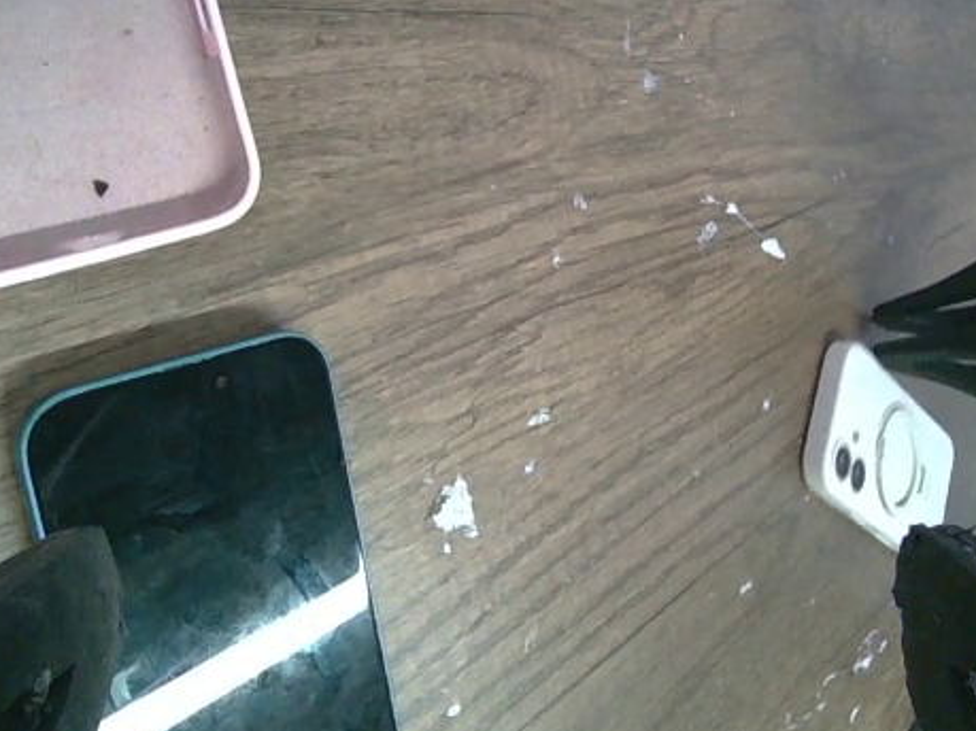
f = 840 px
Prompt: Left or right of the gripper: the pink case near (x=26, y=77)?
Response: left

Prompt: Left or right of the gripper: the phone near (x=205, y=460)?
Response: left

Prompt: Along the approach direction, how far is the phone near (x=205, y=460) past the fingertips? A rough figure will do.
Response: 8 cm

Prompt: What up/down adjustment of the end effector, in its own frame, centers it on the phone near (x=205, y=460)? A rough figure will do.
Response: 5 cm down

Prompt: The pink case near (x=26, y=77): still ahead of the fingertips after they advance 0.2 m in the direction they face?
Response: no

